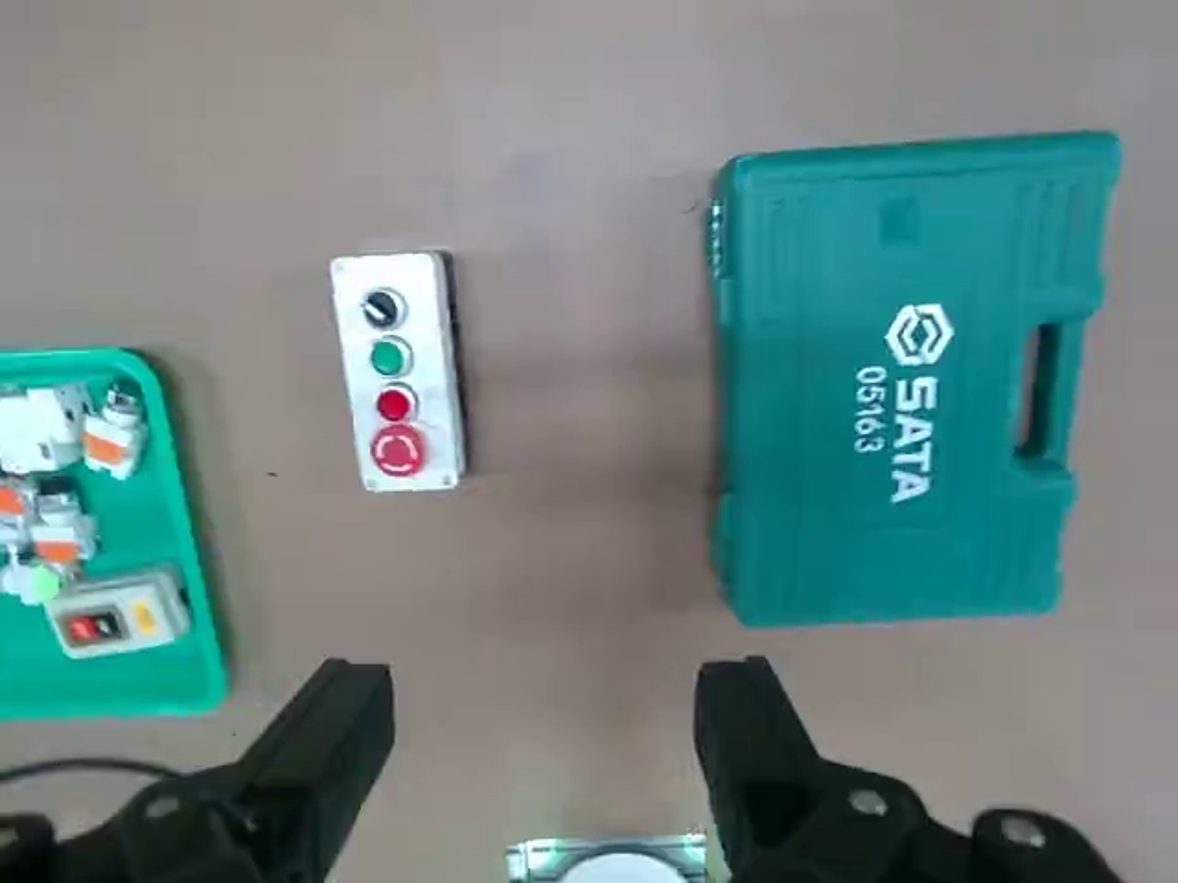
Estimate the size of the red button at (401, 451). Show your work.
Real size: about 3.8 cm
Edge pixels: (380, 430), (419, 469)
Apparent size = sqrt((419 - 380)^2 + (469 - 430)^2) = 55 px
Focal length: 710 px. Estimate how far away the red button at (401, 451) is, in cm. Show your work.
Depth = focal length * real size / apparent size = 710 * 3.8 / 55 = 49.1 cm
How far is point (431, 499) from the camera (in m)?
0.602
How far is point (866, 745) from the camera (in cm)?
66.4
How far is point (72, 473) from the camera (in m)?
0.598
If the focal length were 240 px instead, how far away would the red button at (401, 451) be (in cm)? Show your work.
Depth = focal length * real size / apparent size = 240 * 3.8 / 55 = 16.6 cm
